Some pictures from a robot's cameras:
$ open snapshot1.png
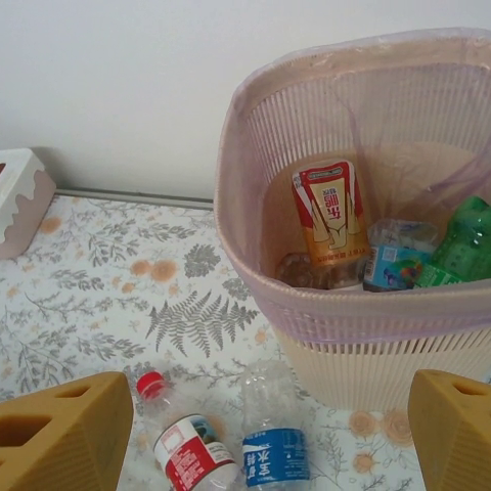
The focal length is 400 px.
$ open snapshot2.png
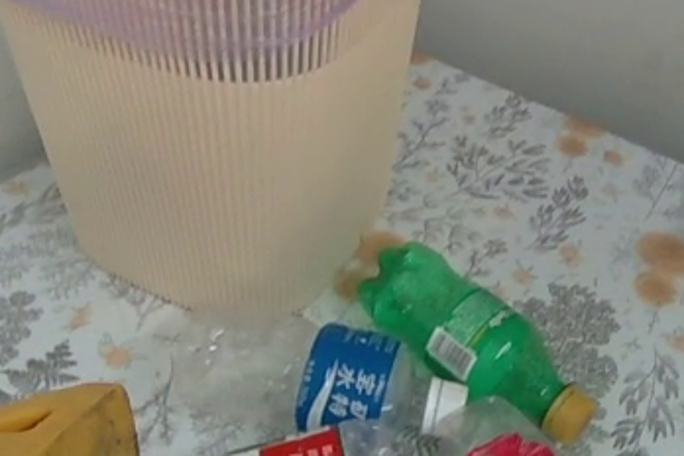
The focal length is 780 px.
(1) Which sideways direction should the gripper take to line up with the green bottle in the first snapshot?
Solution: right
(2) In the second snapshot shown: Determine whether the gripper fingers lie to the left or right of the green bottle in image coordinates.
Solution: left
